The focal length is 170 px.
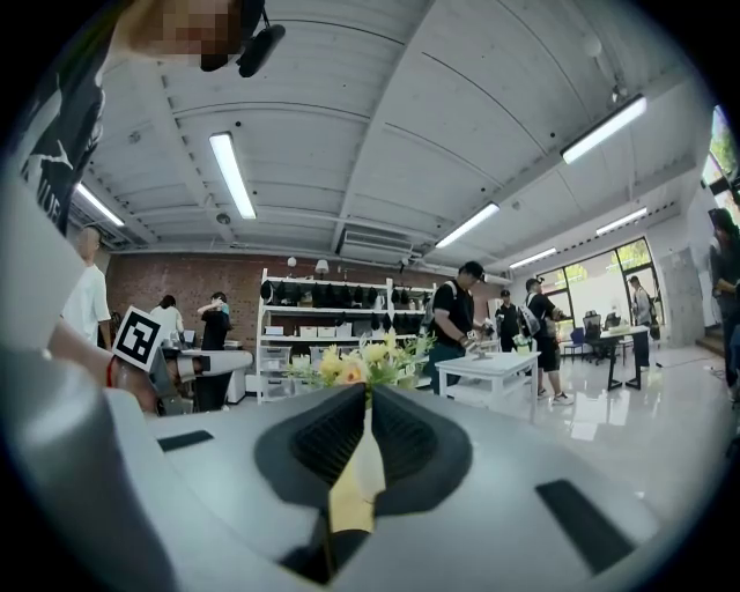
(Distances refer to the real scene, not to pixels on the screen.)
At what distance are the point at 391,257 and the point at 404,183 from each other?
1.703 m

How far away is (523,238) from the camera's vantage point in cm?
314.7

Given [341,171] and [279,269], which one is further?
[279,269]

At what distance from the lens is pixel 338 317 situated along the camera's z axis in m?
2.907

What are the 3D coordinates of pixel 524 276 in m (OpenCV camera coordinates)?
(4.771, -0.651, 4.448)

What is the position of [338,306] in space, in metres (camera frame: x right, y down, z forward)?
(-0.548, 0.151, 2.728)

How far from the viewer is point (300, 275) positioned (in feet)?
10.415

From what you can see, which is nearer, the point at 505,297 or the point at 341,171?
the point at 341,171

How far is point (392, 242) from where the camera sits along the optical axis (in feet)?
10.271

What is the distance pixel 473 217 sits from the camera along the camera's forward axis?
2129 mm

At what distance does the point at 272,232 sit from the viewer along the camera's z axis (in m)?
2.960

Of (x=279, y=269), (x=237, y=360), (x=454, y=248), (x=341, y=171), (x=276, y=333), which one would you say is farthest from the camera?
(x=454, y=248)

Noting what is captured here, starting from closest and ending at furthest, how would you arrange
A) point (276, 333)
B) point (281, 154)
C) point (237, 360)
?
point (237, 360)
point (281, 154)
point (276, 333)

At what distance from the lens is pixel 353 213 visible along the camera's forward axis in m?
2.670

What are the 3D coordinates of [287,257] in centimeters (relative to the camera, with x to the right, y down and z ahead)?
(-166.6, -78.7, 315.6)

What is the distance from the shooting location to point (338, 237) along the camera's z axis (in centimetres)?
299.7

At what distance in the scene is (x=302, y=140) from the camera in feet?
4.562

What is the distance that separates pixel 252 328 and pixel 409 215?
335.1 centimetres

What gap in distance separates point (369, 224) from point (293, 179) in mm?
1299

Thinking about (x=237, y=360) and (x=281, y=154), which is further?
(x=281, y=154)

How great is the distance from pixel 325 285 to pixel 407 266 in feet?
6.780

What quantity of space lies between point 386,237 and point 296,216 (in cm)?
160.4

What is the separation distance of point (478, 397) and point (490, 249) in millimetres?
3909
